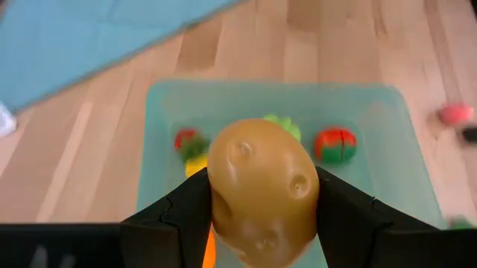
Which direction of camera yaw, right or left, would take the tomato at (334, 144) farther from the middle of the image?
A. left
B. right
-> A
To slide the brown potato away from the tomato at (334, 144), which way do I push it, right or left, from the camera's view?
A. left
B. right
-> A
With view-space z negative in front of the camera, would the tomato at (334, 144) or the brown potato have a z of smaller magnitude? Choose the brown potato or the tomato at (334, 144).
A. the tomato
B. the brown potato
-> B
